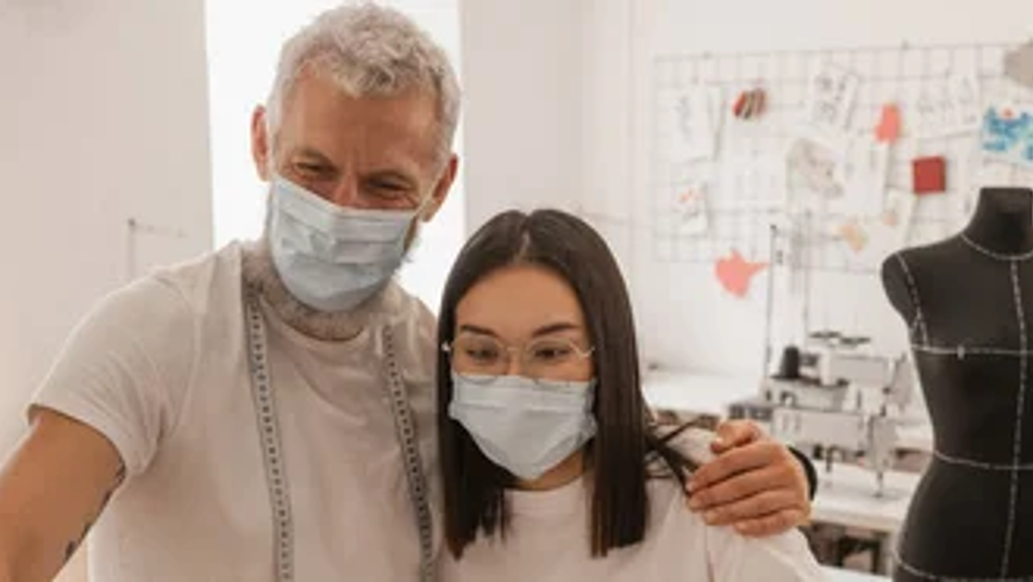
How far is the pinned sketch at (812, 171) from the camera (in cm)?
485.9
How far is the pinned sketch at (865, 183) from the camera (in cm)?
473.8
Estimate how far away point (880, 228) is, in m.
4.715
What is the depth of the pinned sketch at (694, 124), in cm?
515.6
